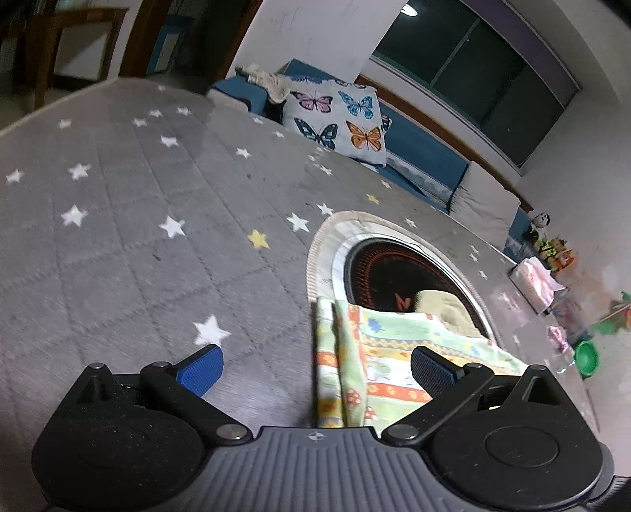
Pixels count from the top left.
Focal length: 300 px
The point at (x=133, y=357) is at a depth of 140 mm.
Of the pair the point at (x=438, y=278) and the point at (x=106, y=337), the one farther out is the point at (x=438, y=278).
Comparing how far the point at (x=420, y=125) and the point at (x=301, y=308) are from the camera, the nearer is the point at (x=301, y=308).
